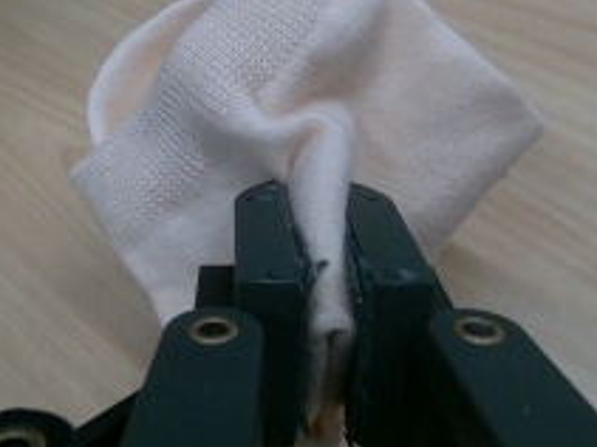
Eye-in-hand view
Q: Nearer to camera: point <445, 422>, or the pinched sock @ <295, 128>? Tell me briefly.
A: Point <445, 422>, by the look of it.
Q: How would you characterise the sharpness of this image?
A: Somewhat soft and blurry
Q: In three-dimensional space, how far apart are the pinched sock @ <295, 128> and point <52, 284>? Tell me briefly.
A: About 9.3cm apart.
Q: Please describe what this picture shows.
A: A dark two-fingered gripper is pinching a piece of pale pink, knitted fabric above a light wood-grain surface.
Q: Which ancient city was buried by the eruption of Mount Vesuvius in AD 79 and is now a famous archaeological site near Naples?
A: Pompeii
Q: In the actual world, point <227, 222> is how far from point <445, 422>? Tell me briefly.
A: About 4.9cm.
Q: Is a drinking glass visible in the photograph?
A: No, it is not.
